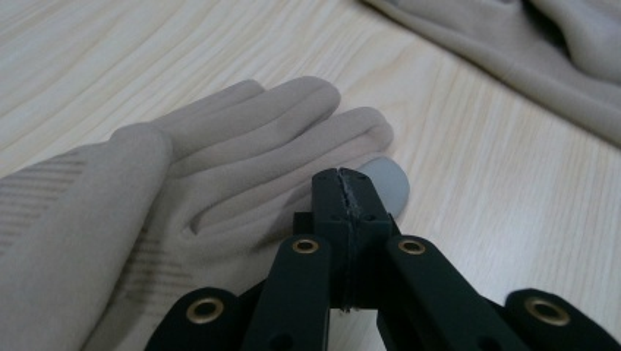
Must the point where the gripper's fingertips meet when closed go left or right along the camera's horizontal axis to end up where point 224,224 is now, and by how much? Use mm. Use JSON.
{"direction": "left", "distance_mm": 35}

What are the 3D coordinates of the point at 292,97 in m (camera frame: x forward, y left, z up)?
(0.123, 0.007, 0.031)

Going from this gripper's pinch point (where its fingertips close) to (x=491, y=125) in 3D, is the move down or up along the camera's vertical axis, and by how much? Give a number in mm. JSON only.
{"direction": "up", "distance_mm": 30}

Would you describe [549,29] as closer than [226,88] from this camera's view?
No

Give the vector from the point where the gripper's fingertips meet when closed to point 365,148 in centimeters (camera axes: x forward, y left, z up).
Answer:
(0.3, -1.0, 1.7)

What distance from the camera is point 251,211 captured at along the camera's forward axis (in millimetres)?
98

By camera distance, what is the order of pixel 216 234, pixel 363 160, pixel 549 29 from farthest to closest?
pixel 549 29
pixel 363 160
pixel 216 234

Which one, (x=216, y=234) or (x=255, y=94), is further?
(x=255, y=94)

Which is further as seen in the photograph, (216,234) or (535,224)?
(535,224)

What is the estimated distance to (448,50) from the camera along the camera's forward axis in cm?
16.4

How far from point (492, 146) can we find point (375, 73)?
0.062m

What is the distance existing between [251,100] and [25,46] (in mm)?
115

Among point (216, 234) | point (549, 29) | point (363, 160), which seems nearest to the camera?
point (216, 234)

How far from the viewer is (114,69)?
0.143 metres

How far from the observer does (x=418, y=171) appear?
13.0 cm

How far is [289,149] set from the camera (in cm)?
11.0

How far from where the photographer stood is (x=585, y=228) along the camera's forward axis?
12.2 cm

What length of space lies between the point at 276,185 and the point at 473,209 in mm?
78

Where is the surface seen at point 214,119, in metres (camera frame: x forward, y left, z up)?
(0.110, 0.033, 0.020)

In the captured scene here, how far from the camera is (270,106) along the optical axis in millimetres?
119

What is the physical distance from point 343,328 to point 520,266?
69 millimetres

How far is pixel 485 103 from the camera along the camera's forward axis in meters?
0.149

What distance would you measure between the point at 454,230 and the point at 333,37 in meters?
0.110

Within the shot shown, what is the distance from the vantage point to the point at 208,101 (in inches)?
4.78

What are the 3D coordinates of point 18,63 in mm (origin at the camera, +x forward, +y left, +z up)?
(140, 130, 50)

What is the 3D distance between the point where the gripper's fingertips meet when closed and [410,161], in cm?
3.9

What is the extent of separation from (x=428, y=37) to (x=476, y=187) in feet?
0.286
